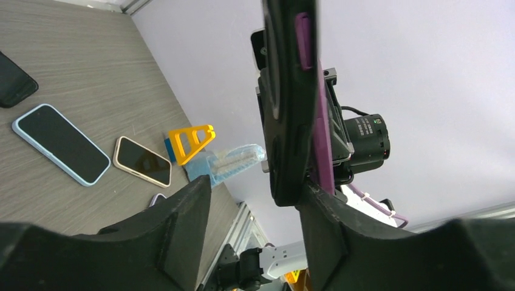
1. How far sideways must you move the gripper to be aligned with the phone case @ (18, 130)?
left by 36.4 centimetres
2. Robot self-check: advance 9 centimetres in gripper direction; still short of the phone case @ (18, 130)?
yes
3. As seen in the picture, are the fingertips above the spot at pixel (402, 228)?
yes
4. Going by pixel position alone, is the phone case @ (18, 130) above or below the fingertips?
above
